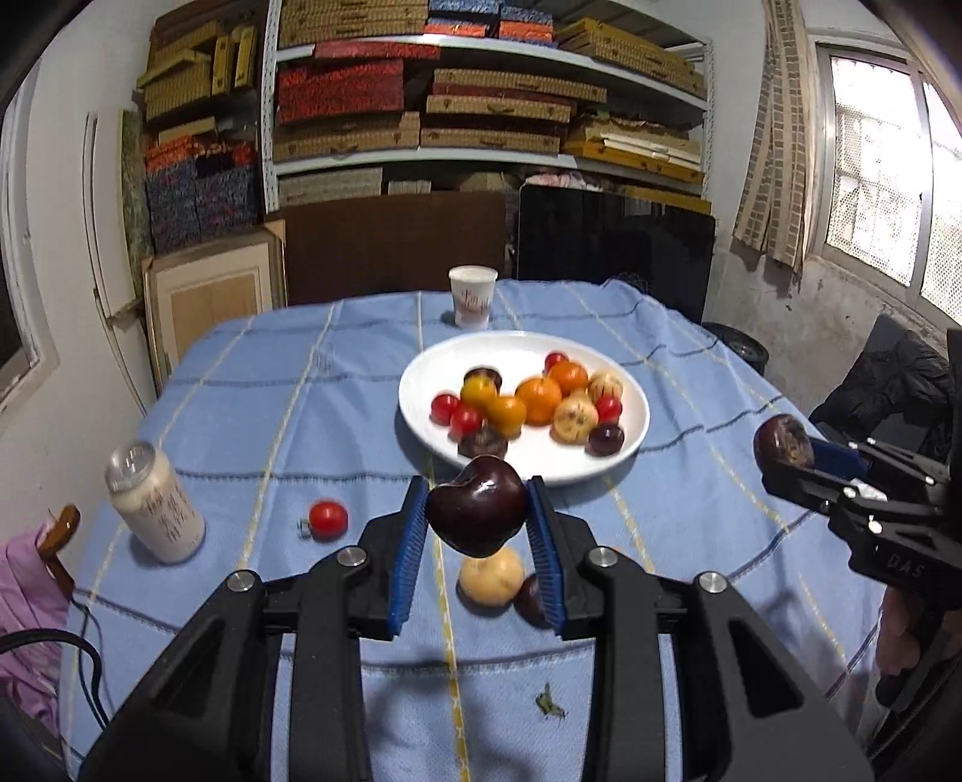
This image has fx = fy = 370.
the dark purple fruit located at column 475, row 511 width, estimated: 3 cm
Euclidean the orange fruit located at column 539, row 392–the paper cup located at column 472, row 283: 24 cm
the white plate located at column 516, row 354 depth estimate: 47 cm
